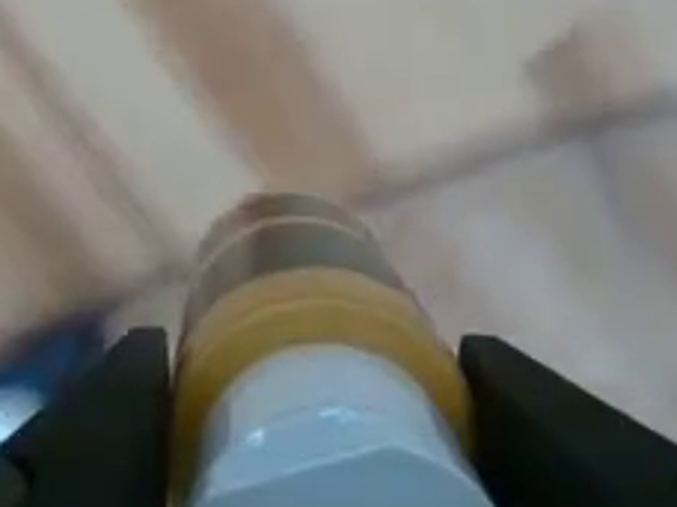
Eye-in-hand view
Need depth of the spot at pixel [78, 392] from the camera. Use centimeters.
about 8.6 cm
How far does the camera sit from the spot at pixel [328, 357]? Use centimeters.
about 8.6 cm
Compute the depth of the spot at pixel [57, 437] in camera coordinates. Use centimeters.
about 7.6 cm
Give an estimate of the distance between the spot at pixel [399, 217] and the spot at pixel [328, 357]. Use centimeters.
about 24.7 cm
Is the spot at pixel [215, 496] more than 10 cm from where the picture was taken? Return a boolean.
false
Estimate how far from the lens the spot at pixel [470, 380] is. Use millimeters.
about 98 mm
